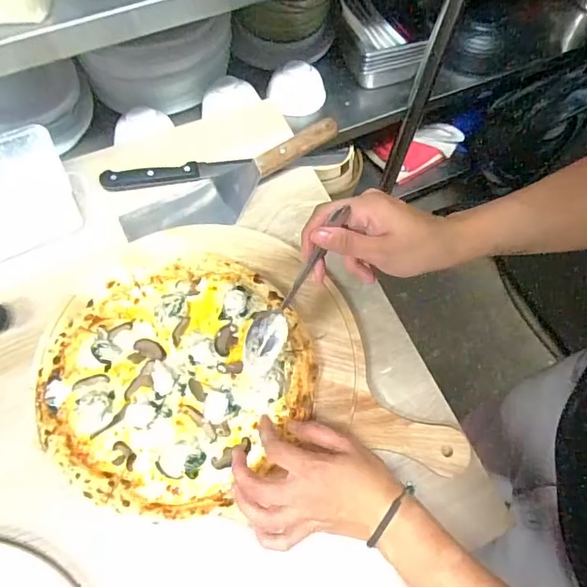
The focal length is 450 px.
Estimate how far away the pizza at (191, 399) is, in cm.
46.4
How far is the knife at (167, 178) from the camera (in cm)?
57.3
